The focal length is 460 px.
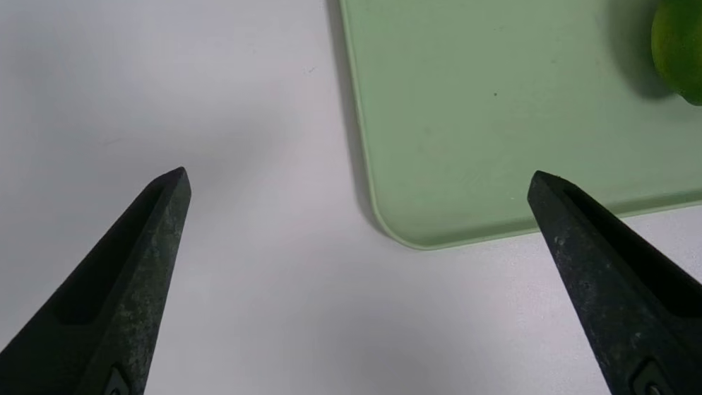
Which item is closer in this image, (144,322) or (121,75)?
(144,322)

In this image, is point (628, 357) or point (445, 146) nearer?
point (628, 357)

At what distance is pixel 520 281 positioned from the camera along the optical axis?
29.4cm

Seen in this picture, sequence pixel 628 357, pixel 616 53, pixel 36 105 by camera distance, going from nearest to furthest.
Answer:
pixel 628 357 → pixel 36 105 → pixel 616 53

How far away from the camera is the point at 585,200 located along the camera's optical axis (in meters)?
0.11

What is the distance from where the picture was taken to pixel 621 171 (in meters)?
0.30

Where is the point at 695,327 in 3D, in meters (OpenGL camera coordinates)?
(0.054, -0.021, -0.075)

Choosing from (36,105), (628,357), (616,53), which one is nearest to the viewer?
(628,357)

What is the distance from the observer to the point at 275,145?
0.909 ft

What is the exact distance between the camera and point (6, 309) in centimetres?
26.2

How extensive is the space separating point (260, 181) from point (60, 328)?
209 mm

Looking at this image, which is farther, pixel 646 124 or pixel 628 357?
pixel 646 124

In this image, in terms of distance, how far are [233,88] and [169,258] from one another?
190 mm

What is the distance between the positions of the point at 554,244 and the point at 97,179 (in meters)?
0.26

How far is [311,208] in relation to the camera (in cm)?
28.0

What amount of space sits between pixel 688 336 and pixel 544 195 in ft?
0.17

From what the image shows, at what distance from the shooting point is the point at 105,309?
74mm

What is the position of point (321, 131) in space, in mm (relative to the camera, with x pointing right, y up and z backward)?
(-18, 40, -280)

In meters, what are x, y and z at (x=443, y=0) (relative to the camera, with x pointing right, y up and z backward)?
(0.057, 0.121, -0.284)

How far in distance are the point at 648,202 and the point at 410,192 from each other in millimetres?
153

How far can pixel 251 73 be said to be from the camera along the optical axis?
0.902 feet

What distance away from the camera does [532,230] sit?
0.29m

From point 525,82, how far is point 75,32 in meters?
0.28
